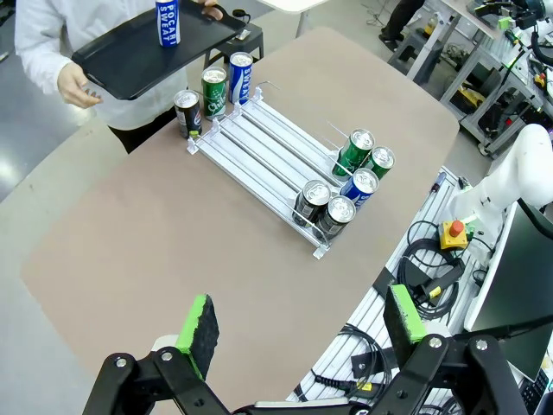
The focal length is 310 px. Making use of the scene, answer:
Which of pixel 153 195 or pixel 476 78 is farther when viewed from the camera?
pixel 476 78

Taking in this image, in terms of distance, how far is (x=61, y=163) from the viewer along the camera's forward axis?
1.553m

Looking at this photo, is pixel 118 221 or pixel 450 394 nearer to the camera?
pixel 118 221

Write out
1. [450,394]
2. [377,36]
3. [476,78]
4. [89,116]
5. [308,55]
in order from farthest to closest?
[377,36] → [476,78] → [89,116] → [308,55] → [450,394]

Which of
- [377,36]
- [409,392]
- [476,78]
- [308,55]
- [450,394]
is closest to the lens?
[409,392]

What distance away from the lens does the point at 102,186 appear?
0.621 m

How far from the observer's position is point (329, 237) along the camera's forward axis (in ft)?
1.963

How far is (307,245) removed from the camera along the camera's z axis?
64.2cm

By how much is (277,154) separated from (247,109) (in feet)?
0.490

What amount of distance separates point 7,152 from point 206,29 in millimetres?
1806

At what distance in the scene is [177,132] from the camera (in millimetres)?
701

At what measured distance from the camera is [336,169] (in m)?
0.688

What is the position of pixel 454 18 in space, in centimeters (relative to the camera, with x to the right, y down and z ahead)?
(126.6, -135.9, 166.6)

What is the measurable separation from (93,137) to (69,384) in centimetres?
139.9

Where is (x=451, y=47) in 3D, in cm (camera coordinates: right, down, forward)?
(174.9, -162.1, 247.0)

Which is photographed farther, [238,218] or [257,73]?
[257,73]

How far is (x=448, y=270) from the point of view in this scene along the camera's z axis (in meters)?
0.788

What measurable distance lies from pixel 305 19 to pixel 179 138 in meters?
1.035

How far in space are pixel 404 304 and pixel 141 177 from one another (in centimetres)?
63.6

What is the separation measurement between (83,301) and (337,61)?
0.943 meters

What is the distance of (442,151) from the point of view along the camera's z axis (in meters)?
0.816

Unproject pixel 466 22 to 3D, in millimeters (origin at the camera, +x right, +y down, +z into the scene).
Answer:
(1832, -1800, 2222)

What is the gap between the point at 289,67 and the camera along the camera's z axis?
0.847 meters
